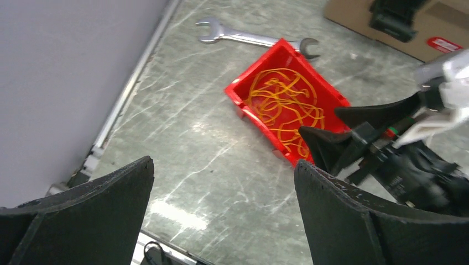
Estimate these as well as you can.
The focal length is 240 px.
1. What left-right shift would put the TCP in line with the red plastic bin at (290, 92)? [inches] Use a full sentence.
Compared with the fingertips, the red plastic bin at (290, 92) sits off to the side by 4.0 in to the right.
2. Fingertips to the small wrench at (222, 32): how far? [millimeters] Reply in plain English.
Straight-line range from the fingertips to the small wrench at (222, 32): 344 mm.
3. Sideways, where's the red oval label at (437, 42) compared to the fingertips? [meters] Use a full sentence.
Centering the tool tip on the red oval label at (437, 42) calls for a sideways translation of 0.316 m to the right.
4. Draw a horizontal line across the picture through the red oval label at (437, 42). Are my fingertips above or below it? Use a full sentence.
In the picture, the fingertips are below the red oval label at (437, 42).
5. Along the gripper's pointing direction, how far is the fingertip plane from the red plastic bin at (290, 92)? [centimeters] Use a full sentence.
Depth-wise, along the approach, the red plastic bin at (290, 92) lies in front of the fingers by 23.3 cm.
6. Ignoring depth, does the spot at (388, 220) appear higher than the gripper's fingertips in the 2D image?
No.
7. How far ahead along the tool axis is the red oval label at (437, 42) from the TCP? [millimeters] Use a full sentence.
The axial distance from the jaws to the red oval label at (437, 42) is 260 mm.
